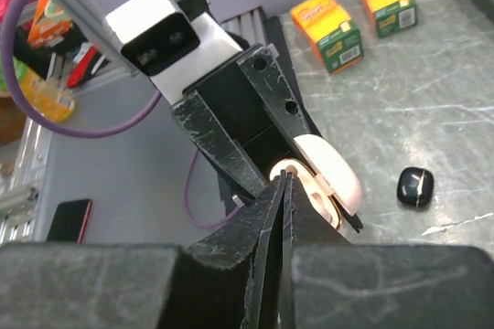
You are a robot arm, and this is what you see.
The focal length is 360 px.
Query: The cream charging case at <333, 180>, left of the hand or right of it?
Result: Right for the cream charging case at <333, 180>.
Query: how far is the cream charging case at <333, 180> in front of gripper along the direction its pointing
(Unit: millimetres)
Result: Approx. 16 mm.
